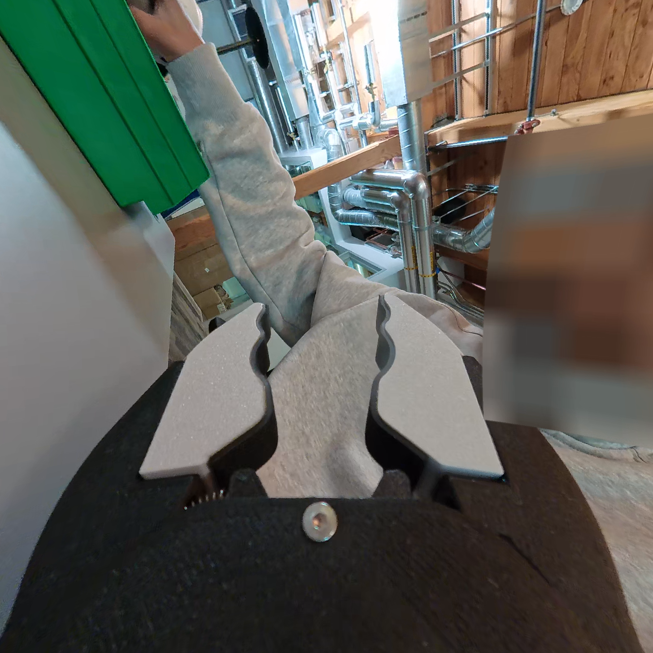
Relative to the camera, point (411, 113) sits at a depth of 2.41 m.
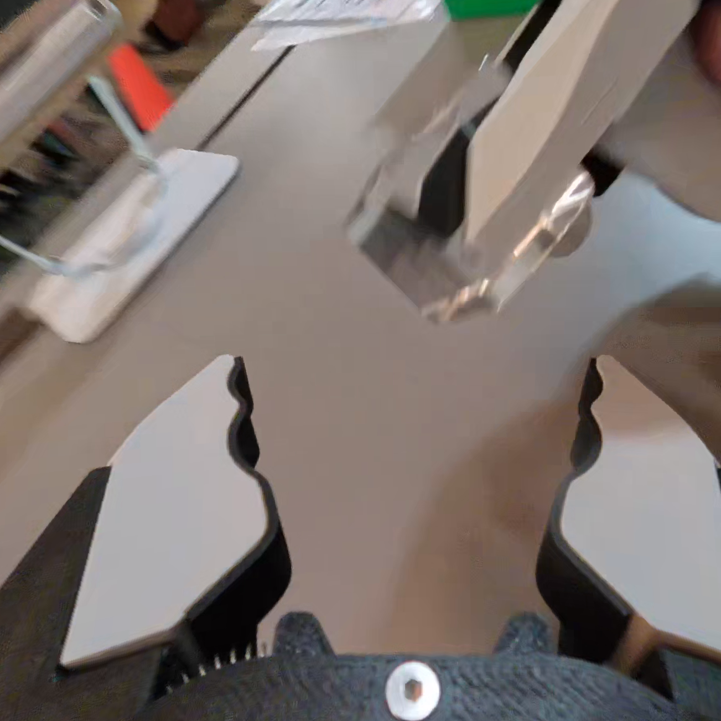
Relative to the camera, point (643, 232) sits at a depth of 0.20 m.
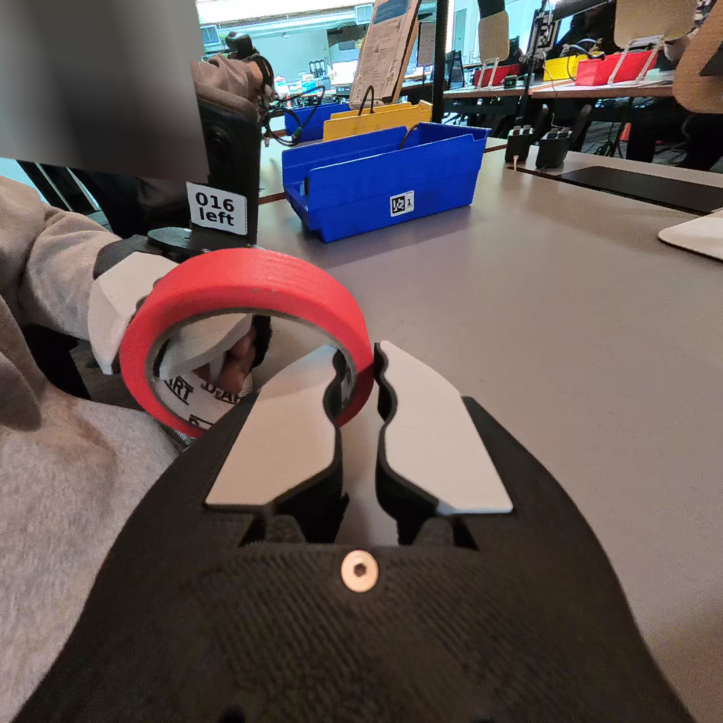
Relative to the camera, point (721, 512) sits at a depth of 0.15 m.
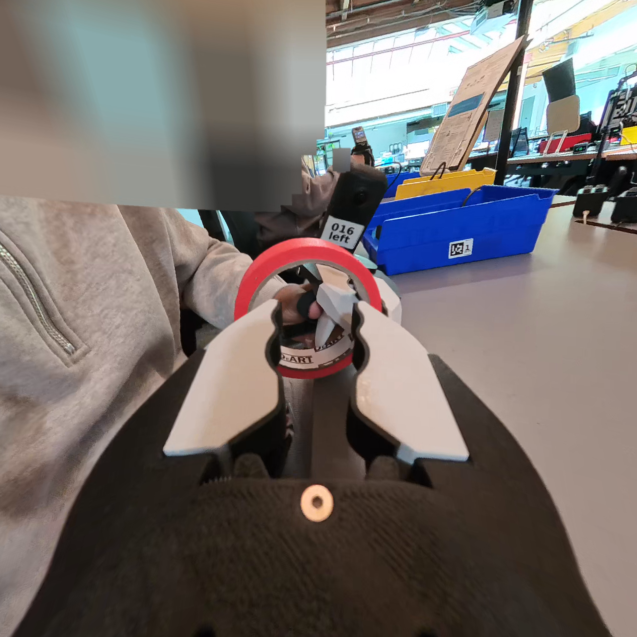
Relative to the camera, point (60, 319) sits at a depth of 0.19 m.
